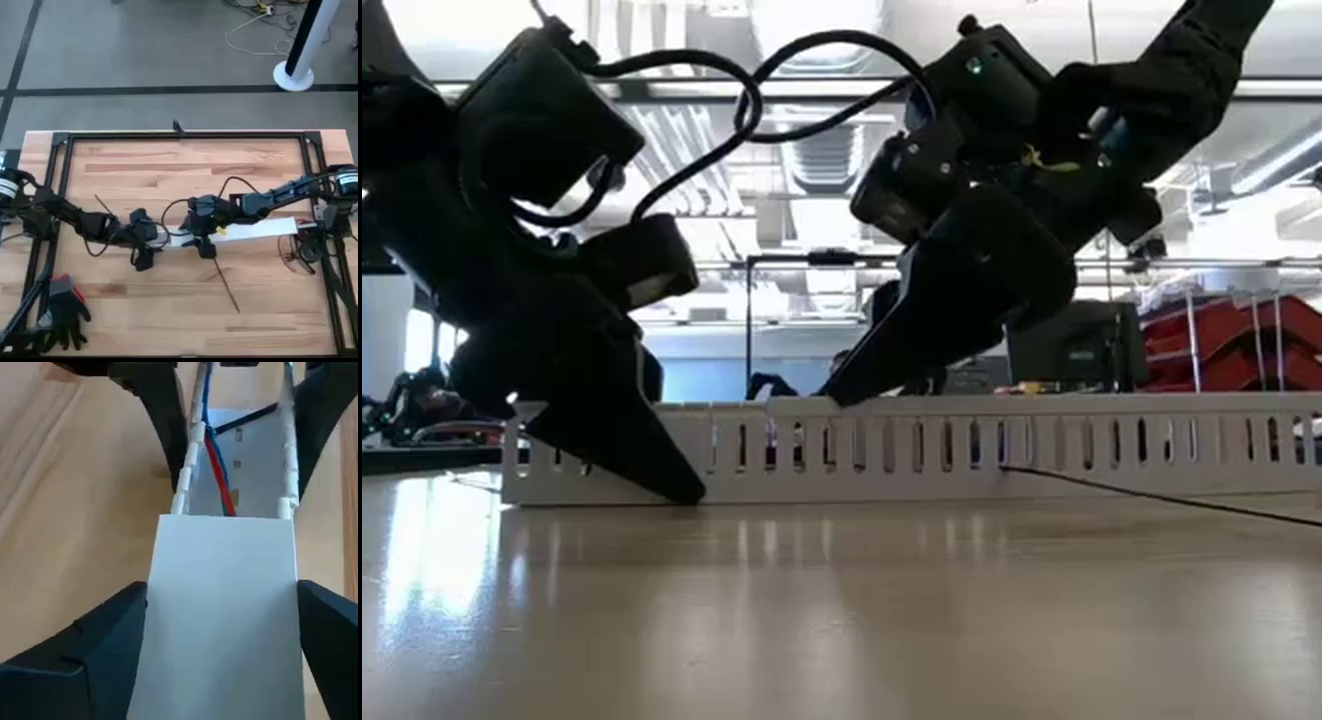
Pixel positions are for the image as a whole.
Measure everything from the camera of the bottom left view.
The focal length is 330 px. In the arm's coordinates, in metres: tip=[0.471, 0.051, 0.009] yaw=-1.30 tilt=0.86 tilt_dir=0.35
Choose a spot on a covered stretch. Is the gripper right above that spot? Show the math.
Covered stretch: at (222, 613)
Going straight down, the gripper lands at: (230, 600)
Gap right in the image ≈ -0.002 m
Gap up in the image ≈ -0.008 m
Image right, in the arm's axes = (cos(yaw), sin(yaw)) = (cos(-1.30), sin(-1.30)) = (0.267, -0.964)
Image up, in the arm's axes = (-sin(yaw), cos(yaw)) = (0.964, 0.267)
Move = gap right × image right + gap up × image up = -0.002 × (0.267, -0.964) + (-0.008) × (0.964, 0.267) = (-0.008, 0.000) m
New position = tip + move = (0.471, 0.051) + (-0.008, 0.000) = (0.463, 0.051) m
Distance to move = √((-0.008)² + 0.000²) = 0.008 m
Lined up (within 0.02 m)? 0.008 < 0.02, so yes
